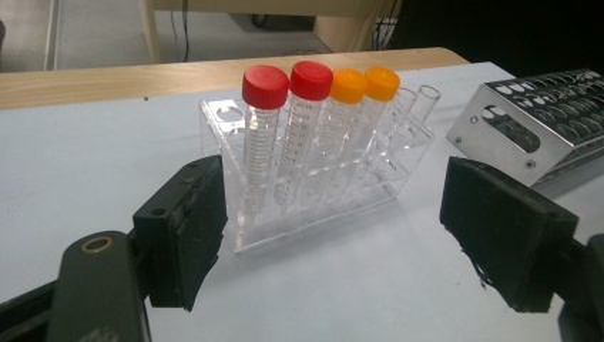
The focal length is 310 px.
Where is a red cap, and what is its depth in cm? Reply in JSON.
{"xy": [265, 79], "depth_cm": 13.7}
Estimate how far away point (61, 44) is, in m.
1.581
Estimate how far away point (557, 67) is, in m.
0.924
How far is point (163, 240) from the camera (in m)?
0.064
